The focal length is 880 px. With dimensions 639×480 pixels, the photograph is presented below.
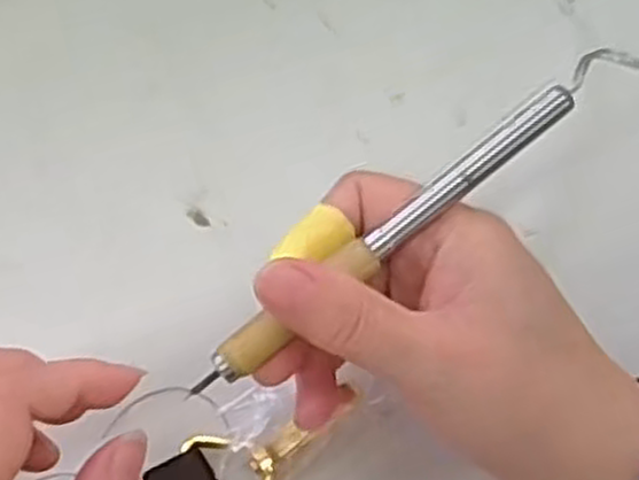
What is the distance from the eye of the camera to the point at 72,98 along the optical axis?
37.5cm

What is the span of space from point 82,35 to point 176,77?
0.161 feet

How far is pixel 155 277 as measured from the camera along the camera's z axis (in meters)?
0.34

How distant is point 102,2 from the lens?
1.303 feet

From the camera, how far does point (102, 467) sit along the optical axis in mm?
238

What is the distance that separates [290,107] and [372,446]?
0.486ft

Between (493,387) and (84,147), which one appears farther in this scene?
(84,147)

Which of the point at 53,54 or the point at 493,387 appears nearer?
the point at 493,387

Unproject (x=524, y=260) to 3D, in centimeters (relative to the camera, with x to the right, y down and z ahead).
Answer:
(5.7, 0.6, 25.0)

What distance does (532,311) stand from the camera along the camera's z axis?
241mm

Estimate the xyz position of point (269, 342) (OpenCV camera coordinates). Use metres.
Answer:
(-0.014, 0.029, 0.247)

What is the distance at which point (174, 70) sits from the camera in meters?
0.38

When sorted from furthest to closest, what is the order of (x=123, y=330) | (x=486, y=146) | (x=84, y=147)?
(x=84, y=147), (x=123, y=330), (x=486, y=146)

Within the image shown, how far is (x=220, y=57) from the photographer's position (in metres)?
0.39

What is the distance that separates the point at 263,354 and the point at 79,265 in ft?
0.41

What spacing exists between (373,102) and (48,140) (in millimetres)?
137

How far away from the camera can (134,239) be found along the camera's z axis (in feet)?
1.14

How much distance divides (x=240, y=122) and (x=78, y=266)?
3.54 inches

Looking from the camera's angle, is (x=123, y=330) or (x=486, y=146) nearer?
(x=486, y=146)

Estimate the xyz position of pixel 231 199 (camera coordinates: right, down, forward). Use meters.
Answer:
(-0.035, -0.016, 0.353)

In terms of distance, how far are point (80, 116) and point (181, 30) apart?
2.39 inches

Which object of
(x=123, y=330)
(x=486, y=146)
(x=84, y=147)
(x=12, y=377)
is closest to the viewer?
(x=12, y=377)

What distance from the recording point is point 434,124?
1.200ft
